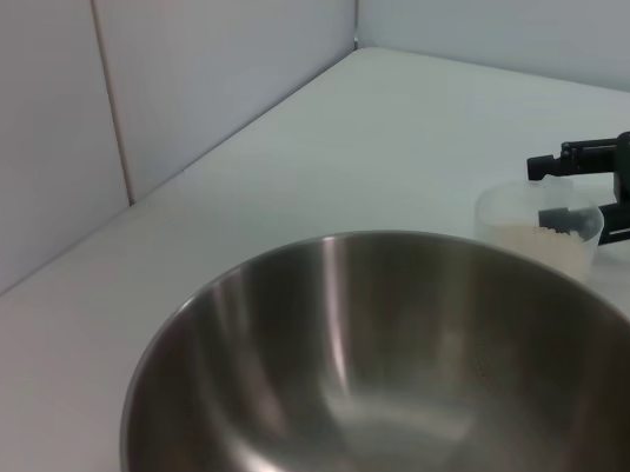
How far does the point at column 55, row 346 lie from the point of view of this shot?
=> 0.438 meters.
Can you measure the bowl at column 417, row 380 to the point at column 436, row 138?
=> 0.310 meters.
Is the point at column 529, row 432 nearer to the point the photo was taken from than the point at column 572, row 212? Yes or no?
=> Yes.
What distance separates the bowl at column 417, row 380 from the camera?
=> 0.387 meters.
